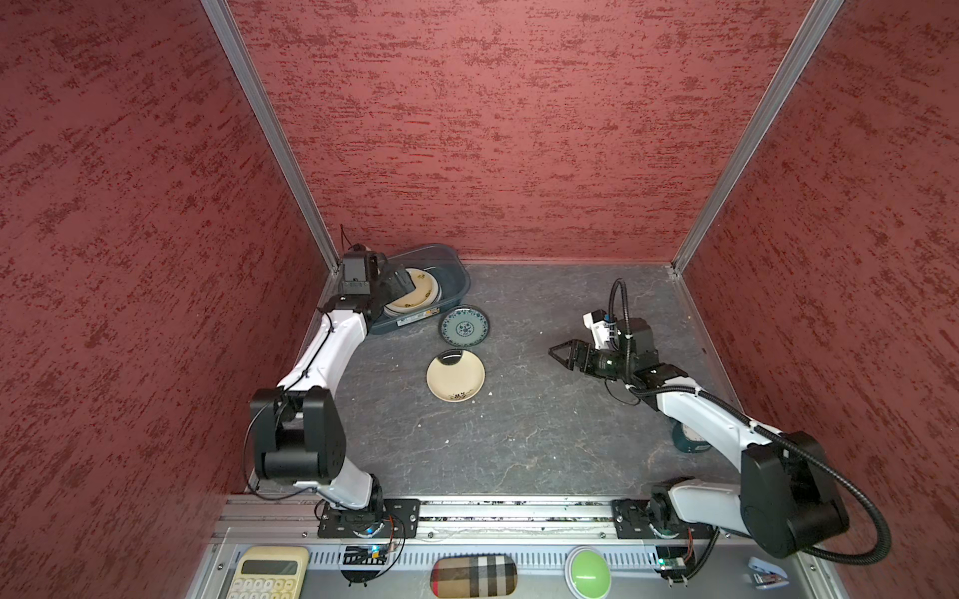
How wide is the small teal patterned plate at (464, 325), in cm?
15.1
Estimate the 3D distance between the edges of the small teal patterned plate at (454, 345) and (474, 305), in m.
0.14
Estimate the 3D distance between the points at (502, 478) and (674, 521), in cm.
34.4
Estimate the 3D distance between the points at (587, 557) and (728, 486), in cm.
31.3
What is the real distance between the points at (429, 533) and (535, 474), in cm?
25.2
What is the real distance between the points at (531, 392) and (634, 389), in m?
0.35
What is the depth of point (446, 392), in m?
0.93
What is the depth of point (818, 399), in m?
0.76
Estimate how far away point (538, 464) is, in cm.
83.0
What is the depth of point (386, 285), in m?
0.79
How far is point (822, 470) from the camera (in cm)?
40.5
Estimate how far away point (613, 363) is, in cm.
74.1
